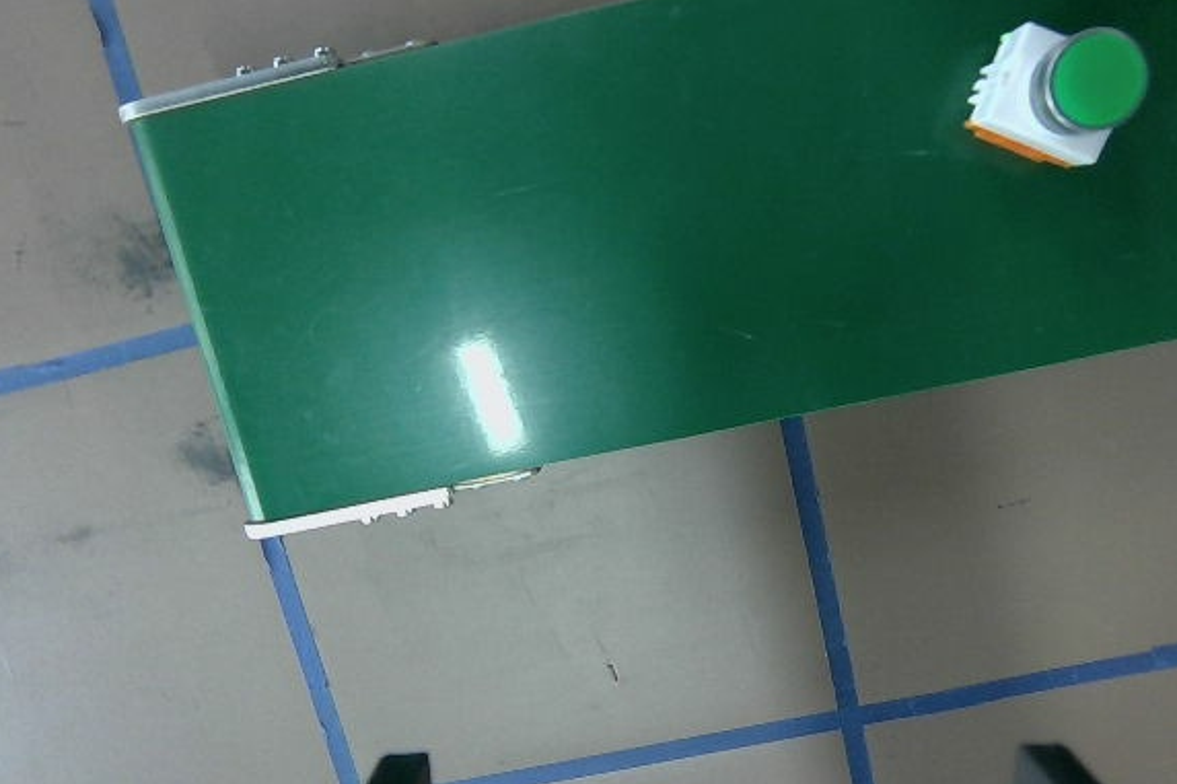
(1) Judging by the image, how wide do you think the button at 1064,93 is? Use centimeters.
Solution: Approx. 2.9 centimeters.
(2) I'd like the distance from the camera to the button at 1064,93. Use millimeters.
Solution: Approx. 286 millimeters.
